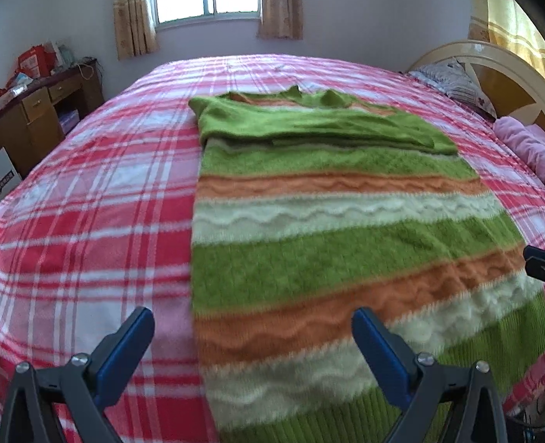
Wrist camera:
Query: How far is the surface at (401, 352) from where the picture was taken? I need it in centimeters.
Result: 6.9
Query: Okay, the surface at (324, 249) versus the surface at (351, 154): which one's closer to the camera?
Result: surface at (324, 249)
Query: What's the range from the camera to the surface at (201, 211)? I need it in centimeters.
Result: 18.3
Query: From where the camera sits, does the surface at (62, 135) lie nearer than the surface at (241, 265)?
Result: no
